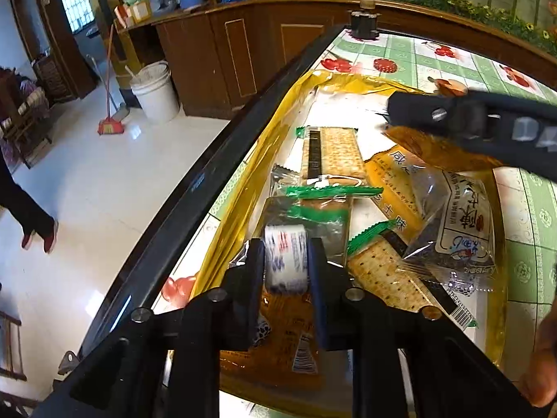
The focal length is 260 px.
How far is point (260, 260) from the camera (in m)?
0.103
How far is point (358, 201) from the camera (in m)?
0.202
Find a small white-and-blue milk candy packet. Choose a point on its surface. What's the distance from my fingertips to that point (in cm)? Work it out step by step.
Where the fingertips would meet: pixel (284, 246), depth ~ 13.1 cm
Small white-and-blue milk candy packet: pixel (286, 253), depth ~ 11.8 cm
Forward = object depth - fingertip depth = 11.8 - 13.1 = -1.3 cm
Right of the fingertips ~ 0.1 cm
Down from the fingertips ~ 0.0 cm
Total distance = sqrt(forward**2 + right**2 + down**2) = sqrt((-1.3)**2 + 0.1**2 + 0.0**2) = 1.3 cm
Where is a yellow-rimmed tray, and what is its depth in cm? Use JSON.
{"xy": [255, 173], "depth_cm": 18.0}
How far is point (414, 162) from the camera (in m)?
0.198
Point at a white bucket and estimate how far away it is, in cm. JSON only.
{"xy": [155, 90], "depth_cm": 149.7}
